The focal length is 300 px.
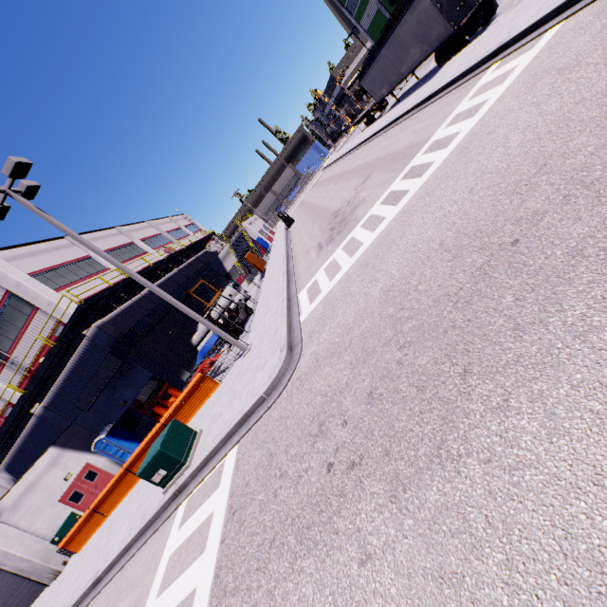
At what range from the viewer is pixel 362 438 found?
4312 millimetres

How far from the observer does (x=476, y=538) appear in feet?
8.22

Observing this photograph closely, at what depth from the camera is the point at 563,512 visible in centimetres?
218

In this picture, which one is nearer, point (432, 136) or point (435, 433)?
point (435, 433)

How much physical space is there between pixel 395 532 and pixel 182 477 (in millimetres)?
8105

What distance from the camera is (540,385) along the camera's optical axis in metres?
2.83

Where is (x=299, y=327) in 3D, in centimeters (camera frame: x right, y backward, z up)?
(-14, -964, -77)

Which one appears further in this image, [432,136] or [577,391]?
[432,136]

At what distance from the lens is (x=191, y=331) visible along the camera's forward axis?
2764 cm

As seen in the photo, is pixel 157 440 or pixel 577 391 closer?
pixel 577 391

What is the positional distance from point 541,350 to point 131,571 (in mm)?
11592

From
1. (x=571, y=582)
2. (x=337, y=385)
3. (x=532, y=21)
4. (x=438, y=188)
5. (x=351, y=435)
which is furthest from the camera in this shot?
(x=532, y=21)

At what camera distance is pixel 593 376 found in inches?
100

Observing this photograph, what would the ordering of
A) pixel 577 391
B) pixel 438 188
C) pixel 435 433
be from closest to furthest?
pixel 577 391 → pixel 435 433 → pixel 438 188

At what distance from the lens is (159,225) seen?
43.4 meters

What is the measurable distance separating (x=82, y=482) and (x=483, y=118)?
2852 cm

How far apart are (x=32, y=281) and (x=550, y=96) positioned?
26.2 m

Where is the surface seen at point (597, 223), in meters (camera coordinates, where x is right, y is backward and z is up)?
(3.28, -3.39, 0.90)

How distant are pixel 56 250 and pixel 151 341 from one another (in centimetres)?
1059

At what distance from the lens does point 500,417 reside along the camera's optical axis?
9.67 feet

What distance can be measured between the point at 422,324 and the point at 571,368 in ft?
7.10

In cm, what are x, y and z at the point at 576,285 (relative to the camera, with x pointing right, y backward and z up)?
(282, -314, 18)

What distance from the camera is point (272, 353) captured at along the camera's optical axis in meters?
9.55
